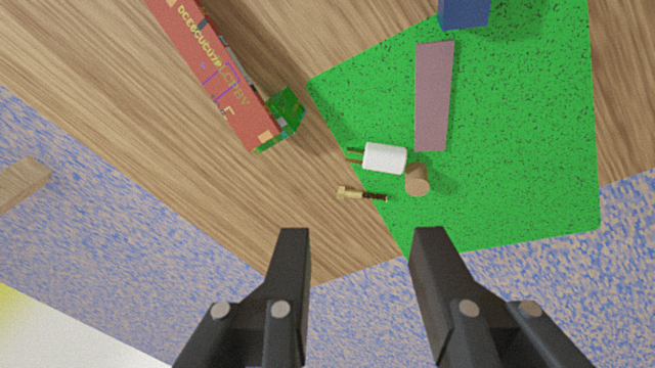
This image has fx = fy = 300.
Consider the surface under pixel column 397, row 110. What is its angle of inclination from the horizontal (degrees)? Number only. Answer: 0
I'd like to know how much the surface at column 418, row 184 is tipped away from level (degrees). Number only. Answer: 2
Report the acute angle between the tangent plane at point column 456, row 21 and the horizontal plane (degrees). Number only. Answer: 0
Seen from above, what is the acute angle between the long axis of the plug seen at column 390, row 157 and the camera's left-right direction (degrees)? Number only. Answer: 4
